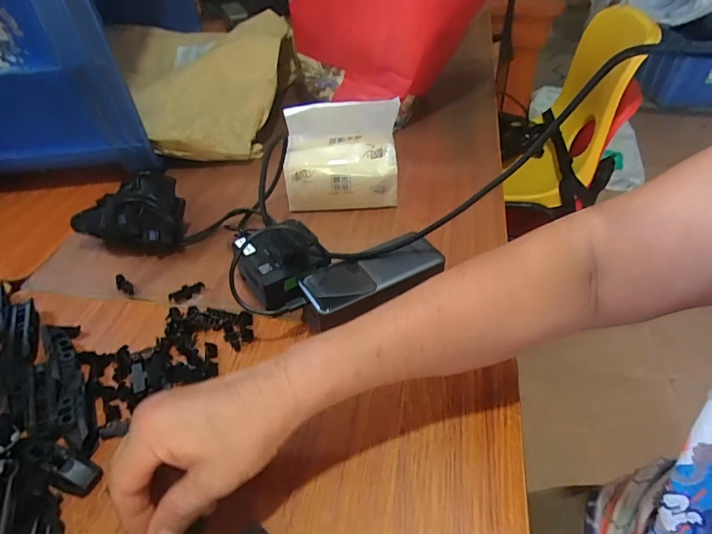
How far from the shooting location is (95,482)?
322 mm

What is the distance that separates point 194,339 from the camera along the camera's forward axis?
409mm

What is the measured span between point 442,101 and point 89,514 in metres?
0.710

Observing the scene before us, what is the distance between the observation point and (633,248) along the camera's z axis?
0.253 m

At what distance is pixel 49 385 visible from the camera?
0.366 meters

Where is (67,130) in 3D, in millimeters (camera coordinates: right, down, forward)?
(-360, -170, 567)

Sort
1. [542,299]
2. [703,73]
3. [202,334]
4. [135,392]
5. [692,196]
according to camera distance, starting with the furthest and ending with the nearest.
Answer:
[703,73] > [202,334] > [135,392] > [542,299] > [692,196]

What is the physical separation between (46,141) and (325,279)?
1.447 ft

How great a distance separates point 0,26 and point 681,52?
258.8 cm

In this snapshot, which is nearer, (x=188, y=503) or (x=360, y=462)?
(x=188, y=503)

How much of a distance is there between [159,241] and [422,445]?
1.150ft

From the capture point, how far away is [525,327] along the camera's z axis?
0.293 meters

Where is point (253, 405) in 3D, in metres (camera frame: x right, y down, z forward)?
(-0.059, 0.080, 0.258)

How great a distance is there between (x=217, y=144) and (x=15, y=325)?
1.046ft

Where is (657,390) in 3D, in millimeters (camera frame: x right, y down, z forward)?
(652, 266, 931)

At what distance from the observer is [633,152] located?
5.396 feet

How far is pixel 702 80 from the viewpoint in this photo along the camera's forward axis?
85.58 inches

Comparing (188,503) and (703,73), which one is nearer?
(188,503)

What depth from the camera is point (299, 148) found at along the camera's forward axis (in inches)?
20.43

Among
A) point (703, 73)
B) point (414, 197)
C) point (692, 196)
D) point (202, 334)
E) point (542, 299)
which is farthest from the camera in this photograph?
point (703, 73)

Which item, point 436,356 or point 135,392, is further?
point 135,392

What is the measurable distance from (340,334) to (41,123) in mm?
511

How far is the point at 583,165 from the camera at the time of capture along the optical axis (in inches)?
31.78
